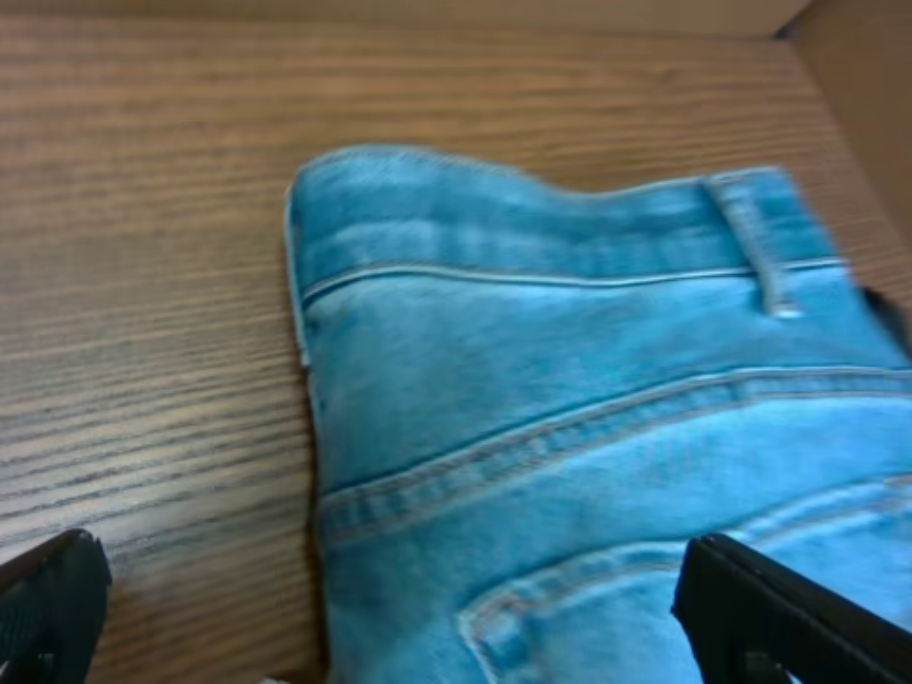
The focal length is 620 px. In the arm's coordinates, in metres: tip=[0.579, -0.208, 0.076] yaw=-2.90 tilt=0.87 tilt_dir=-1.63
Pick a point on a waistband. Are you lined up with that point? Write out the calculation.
Waistband: pixel (399, 209)
Where the gripper would land if lowered straight down: (313, 572)
Gap right in the picture ≈ 0.010 m
Gap up in the picture ≈ 0.082 m
Picture right, in the arm's axes = (cos(yaw), sin(yaw)) = (cos(-2.90), sin(-2.90)) = (-0.971, -0.239)
Picture up, in the arm's axes = (-sin(yaw), cos(yaw)) = (0.239, -0.971)
Move = gap right × picture right + gap up × picture up = 0.010 × (-0.971, -0.239) + 0.082 × (0.239, -0.971) = (0.010, -0.082) m
New position = tip + move = (0.579, -0.208) + (0.010, -0.082) = (0.589, -0.290) m
Length of the move = √(0.010² + (-0.082)²) = 0.083 m
Lined up (within 0.02 m)? 0.083 ≥ 0.02, so no
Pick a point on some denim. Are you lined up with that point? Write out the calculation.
Denim: pixel (614, 380)
Where the gripper would land if lowered straight down: (313, 572)
Gap right in the picture ≈ 0.068 m
Gap up in the picture ≈ 0.044 m
Picture right, in the arm's axes = (cos(yaw), sin(yaw)) = (cos(-2.90), sin(-2.90)) = (-0.971, -0.239)
Picture up, in the arm's axes = (-sin(yaw), cos(yaw)) = (0.239, -0.971)
Move = gap right × picture right + gap up × picture up = 0.068 × (-0.971, -0.239) + 0.044 × (0.239, -0.971) = (-0.056, -0.059) m
New position = tip + move = (0.579, -0.208) + (-0.056, -0.059) = (0.523, -0.267) m
Length of the move = √((-0.056)² + (-0.059)²) = 0.081 m
Lined up (within 0.02 m)? 0.081 ≥ 0.02, so no
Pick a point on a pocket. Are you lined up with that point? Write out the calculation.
Pocket: pixel (572, 626)
Where the gripper would land if lowered straight down: (313, 572)
Gap right in the picture ≈ 0.057 m
Gap up in the picture ≈ -0.012 m
Picture right, in the arm's axes = (cos(yaw), sin(yaw)) = (cos(-2.90), sin(-2.90)) = (-0.971, -0.239)
Picture up, in the arm's axes = (-sin(yaw), cos(yaw)) = (0.239, -0.971)
Move = gap right × picture right + gap up × picture up = 0.057 × (-0.971, -0.239) + (-0.012) × (0.239, -0.971) = (-0.058, -0.002) m
New position = tip + move = (0.579, -0.208) + (-0.058, -0.002) = (0.521, -0.210) m
Length of the move = √((-0.058)² + (-0.002)²) = 0.058 m
Lined up (within 0.02 m)? 0.058 ≥ 0.02, so no
